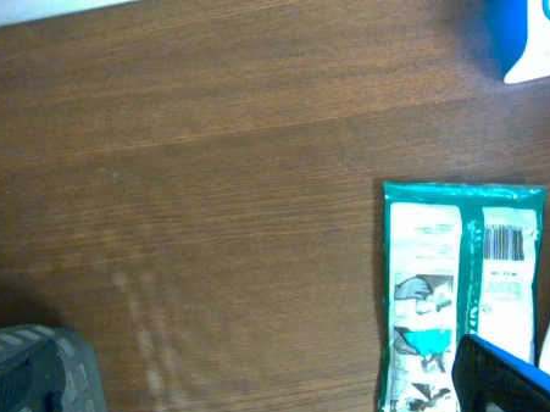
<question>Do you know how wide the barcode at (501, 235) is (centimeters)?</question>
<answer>Approximately 3.3 cm.</answer>
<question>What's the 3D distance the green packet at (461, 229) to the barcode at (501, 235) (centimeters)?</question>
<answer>Approximately 3.5 cm.</answer>
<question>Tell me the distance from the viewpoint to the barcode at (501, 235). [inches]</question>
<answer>Approximately 13.6 in.</answer>
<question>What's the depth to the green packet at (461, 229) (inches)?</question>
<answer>Approximately 13.6 in.</answer>
